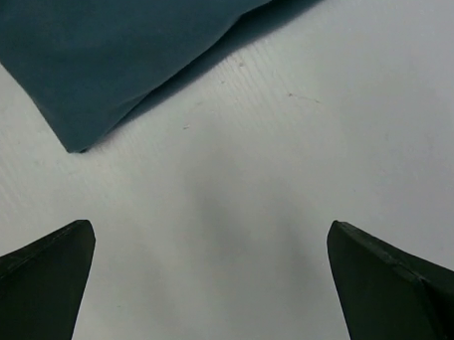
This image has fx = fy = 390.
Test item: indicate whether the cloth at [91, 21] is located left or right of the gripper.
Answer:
left
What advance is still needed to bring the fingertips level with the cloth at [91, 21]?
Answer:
13.5 centimetres
